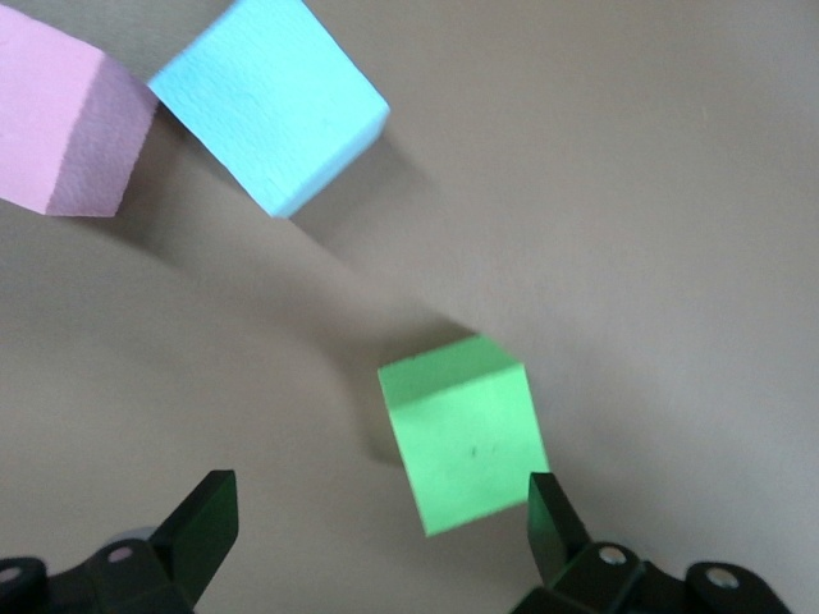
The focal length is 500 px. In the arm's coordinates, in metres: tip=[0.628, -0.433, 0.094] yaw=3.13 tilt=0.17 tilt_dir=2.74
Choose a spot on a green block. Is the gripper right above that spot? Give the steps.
Green block: pixel (458, 399)
Where the gripper would land: (364, 403)
Gap right in the picture ≈ 0.036 m
Gap up in the picture ≈ 0.019 m
Picture right, in the arm's axes = (cos(yaw), sin(yaw)) = (cos(3.13), sin(3.13)) = (-1.000, 0.012)
Picture up, in the arm's axes = (-sin(yaw), cos(yaw)) = (-0.012, -1.000)
Move = gap right × picture right + gap up × picture up = 0.036 × (-1.000, 0.012) + 0.019 × (-0.012, -1.000) = (-0.036, -0.019) m
Goal = tip + move = (0.628, -0.433) + (-0.036, -0.019) = (0.592, -0.452) m
Length of the move = √((-0.036)² + (-0.019)²) = 0.041 m
Lined up (within 0.02 m)? 0.041 ≥ 0.02, so no
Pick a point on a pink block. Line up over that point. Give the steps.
Pink block: pixel (74, 111)
Where the gripper would land: (364, 403)
Gap right in the picture ≈ -0.097 m
Gap up in the picture ≈ 0.131 m
Picture right, in the arm's axes = (cos(yaw), sin(yaw)) = (cos(3.13), sin(3.13)) = (-1.000, 0.012)
Picture up, in the arm's axes = (-sin(yaw), cos(yaw)) = (-0.012, -1.000)
Move = gap right × picture right + gap up × picture up = -0.097 × (-1.000, 0.012) + 0.131 × (-0.012, -1.000) = (0.095, -0.132) m
Goal = tip + move = (0.628, -0.433) + (0.095, -0.132) = (0.723, -0.565) m
Length of the move = √(0.095² + (-0.132)²) = 0.163 m
Already lined up (within 0.02 m)? 0.163 ≥ 0.02, so no
